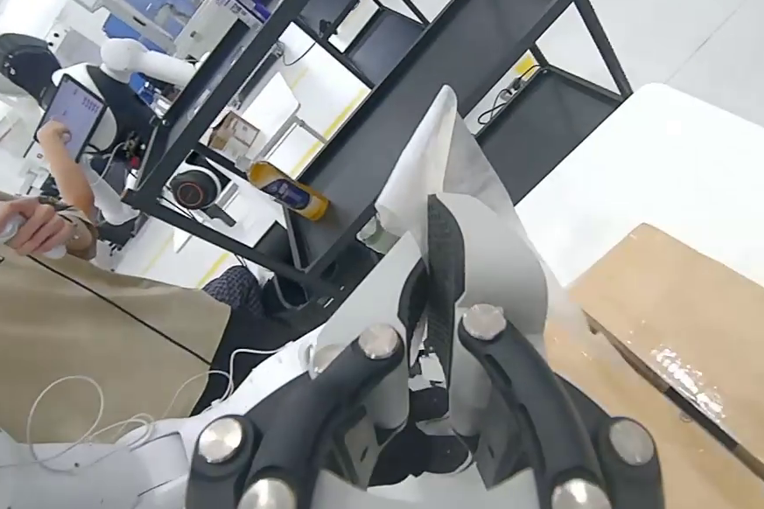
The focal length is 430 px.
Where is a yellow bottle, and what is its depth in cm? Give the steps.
Pixel: (291, 193)
Edges: (249, 168), (324, 213)
Size in pixels = sqrt((324 - 249)**2 + (213 - 168)**2) = 87 px
Physical size ~ 17.8 cm
Distance = focal length * physical size / size in pixels = 430 * 17.8 / 87 = 88.0 cm
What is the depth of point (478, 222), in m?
0.10
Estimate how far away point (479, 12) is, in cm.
93.2
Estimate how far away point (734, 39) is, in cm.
124.6
